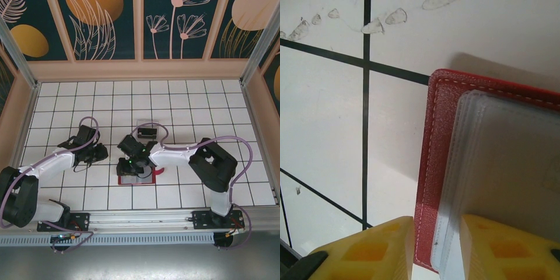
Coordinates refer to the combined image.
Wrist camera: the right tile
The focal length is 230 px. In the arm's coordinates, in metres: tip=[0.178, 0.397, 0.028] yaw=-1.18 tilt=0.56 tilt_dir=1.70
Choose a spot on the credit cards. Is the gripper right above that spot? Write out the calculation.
Credit cards: pixel (538, 181)
Going straight down, the gripper lands at: (445, 218)
Gap right in the image ≈ 0.034 m
Gap up in the image ≈ 0.028 m
Image right, in the arm's axes = (cos(yaw), sin(yaw)) = (cos(-1.18), sin(-1.18)) = (0.381, -0.925)
Image up, in the arm's axes = (-sin(yaw), cos(yaw)) = (0.925, 0.381)
Move = gap right · image right + gap up · image up = 0.034 · (0.381, -0.925) + 0.028 · (0.925, 0.381) = (0.039, -0.021) m
Goal = tip + move = (0.178, 0.397) + (0.039, -0.021) = (0.217, 0.376) m
Distance to move = √(0.039² + (-0.021)²) = 0.044 m
Lined up (within 0.02 m)? 0.044 ≥ 0.02, so no
